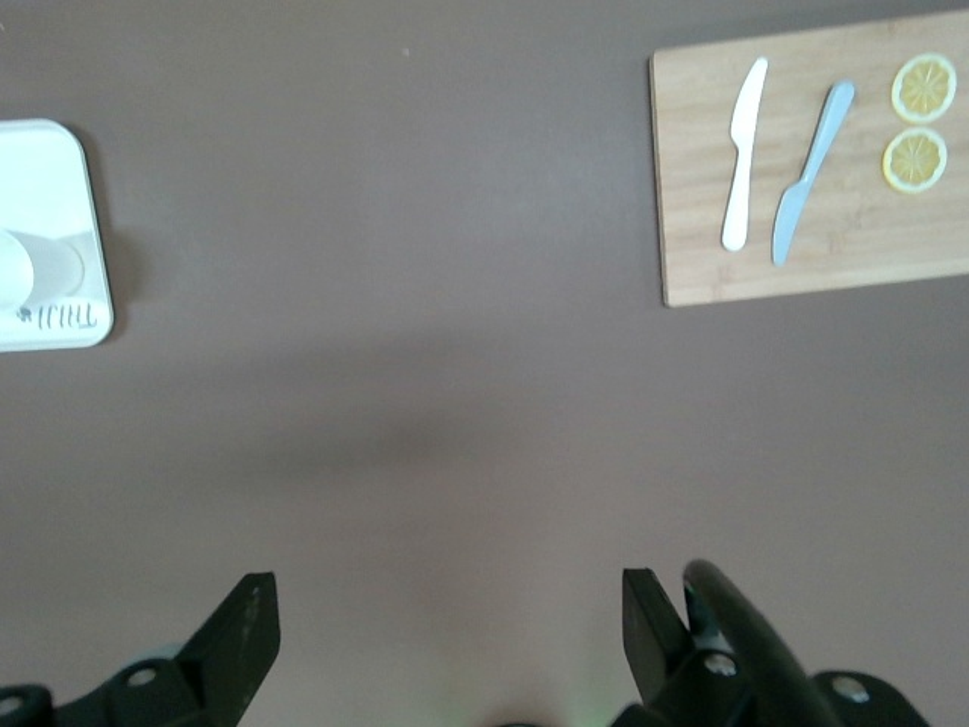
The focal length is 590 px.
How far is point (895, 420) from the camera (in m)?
0.61
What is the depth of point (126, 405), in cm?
62.1
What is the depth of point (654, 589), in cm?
13.4
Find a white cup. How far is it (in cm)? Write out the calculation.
Location: (41, 271)
Endpoints: (41, 238), (41, 303)
Apparent span = 303 - 238 = 65 px
True span: about 6.2 cm
Distance from the camera = focal length * true span / apparent span = 590 * 6.2 / 65 = 56.3 cm
